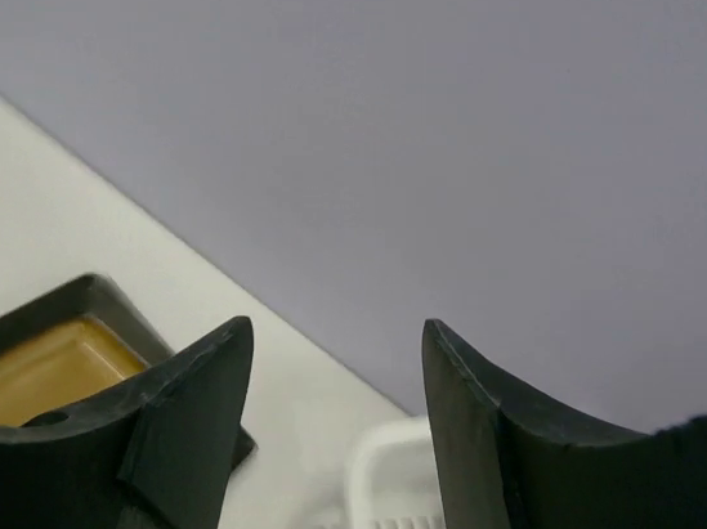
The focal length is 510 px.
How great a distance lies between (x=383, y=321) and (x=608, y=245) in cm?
21.8

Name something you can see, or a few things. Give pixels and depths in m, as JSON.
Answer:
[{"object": "bare wall", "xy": [447, 115], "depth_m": 0.360}]

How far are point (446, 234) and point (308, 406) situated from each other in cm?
22.1

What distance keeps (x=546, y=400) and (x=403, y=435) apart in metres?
0.295

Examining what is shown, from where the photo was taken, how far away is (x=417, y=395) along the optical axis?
0.552 metres

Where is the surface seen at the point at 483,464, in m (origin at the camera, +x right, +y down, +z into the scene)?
(0.019, 0.029, 0.074)

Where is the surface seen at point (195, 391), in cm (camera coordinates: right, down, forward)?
(-3.0, 2.4, 9.7)

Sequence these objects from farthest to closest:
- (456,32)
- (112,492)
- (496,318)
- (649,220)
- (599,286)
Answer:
(496,318), (599,286), (649,220), (456,32), (112,492)

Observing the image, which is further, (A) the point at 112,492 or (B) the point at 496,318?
(B) the point at 496,318

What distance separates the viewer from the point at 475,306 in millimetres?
454

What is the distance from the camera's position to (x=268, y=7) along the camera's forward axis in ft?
1.175

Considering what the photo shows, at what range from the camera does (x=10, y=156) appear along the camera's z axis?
468 millimetres

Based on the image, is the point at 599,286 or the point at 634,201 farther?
the point at 599,286

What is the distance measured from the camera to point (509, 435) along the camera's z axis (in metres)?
0.066

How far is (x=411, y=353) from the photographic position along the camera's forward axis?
0.517 metres

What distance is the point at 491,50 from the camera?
32.5 centimetres

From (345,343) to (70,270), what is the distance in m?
0.272

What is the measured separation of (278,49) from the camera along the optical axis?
1.229 feet
